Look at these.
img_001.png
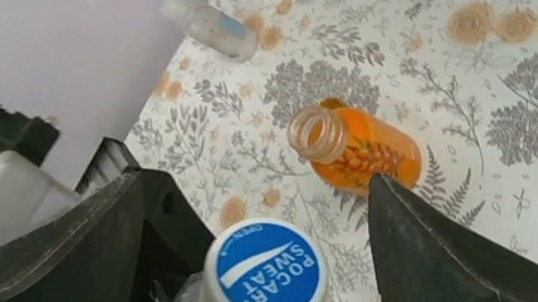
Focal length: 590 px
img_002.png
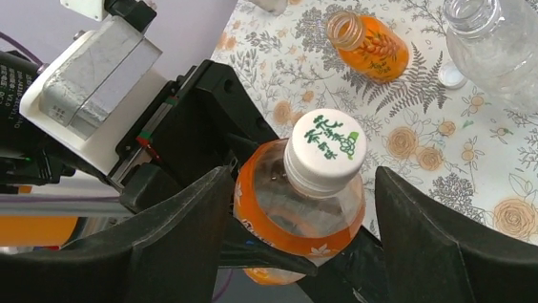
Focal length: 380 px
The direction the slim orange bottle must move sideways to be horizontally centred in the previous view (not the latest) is left.
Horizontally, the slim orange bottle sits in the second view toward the right.
